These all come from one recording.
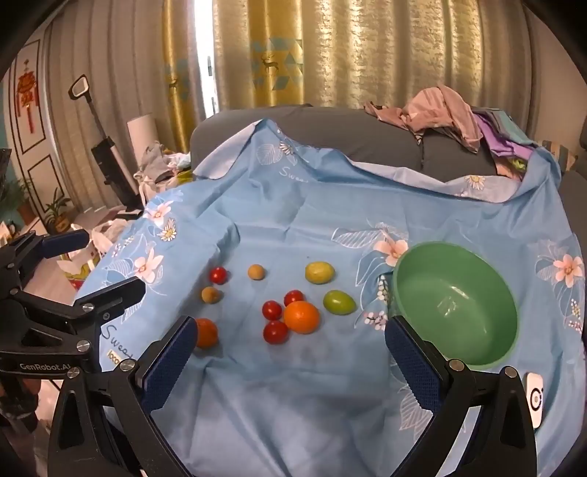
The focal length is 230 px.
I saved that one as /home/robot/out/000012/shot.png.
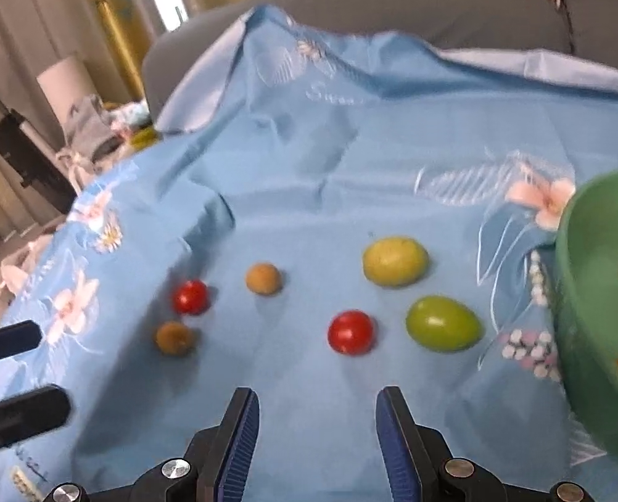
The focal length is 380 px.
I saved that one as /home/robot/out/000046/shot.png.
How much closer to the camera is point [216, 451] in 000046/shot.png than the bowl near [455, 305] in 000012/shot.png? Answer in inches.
8.2in
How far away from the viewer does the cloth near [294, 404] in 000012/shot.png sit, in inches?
approx. 7.7in
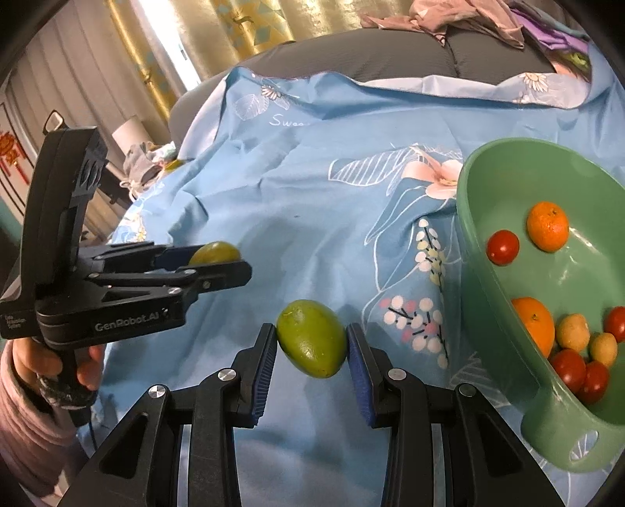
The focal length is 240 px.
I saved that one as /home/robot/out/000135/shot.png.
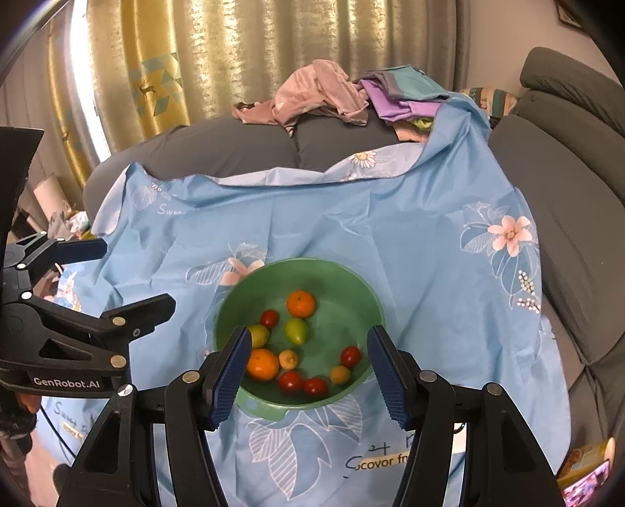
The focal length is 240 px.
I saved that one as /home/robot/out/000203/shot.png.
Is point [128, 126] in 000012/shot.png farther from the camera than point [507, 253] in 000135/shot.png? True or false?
true
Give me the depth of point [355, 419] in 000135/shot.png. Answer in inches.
approx. 4.4in
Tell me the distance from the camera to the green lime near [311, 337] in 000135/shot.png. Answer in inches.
approx. 4.0in
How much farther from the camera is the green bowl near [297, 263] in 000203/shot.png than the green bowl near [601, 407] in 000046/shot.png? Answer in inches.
8.7in
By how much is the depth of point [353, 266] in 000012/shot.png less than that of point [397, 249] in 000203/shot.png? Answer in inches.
3.4in
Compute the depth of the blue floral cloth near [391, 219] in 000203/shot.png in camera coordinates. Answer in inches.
approx. 20.4in
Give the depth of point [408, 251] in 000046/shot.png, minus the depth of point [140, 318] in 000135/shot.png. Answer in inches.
6.5in
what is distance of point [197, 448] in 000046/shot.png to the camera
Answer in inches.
approx. 3.2in
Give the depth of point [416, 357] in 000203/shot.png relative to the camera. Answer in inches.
approx. 12.0in
